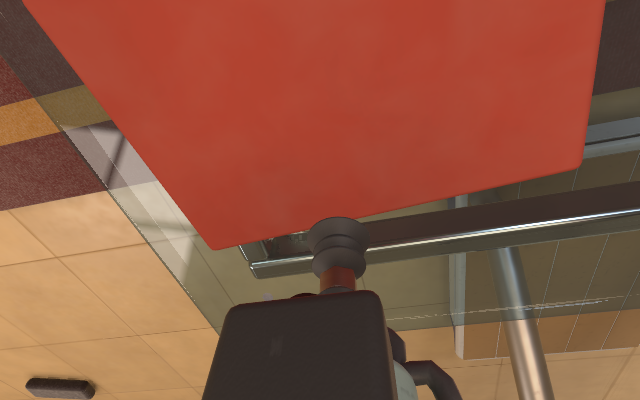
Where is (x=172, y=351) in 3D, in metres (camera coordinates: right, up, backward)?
(-0.598, -0.614, -1.379)

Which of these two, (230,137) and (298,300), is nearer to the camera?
(298,300)

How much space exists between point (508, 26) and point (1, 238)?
1.339m

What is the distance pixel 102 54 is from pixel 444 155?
0.686 ft

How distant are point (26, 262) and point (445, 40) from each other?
1.354 meters

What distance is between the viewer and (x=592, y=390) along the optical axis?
144.9 centimetres

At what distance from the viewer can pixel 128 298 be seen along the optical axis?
45.80 inches

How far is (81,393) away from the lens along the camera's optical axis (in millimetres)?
1551

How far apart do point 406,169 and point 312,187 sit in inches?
2.56

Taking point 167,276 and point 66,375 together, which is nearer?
point 167,276

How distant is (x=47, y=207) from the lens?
918 millimetres

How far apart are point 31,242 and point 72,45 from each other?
111.1 cm

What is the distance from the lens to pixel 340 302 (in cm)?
6.3

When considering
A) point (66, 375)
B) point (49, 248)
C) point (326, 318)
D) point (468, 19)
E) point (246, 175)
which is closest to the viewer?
point (326, 318)

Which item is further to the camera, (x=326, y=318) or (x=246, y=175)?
(x=246, y=175)

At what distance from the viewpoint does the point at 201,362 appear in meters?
1.428

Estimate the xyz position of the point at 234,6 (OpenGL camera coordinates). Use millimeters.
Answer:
(-43, 97, -171)

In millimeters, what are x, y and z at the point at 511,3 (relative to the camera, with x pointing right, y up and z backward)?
(93, 96, -165)

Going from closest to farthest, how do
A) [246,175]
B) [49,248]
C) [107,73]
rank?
[107,73], [246,175], [49,248]

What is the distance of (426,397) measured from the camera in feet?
5.095

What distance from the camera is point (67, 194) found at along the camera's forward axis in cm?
86.8

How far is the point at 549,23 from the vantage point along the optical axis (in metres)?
0.170

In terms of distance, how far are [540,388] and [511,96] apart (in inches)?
21.75
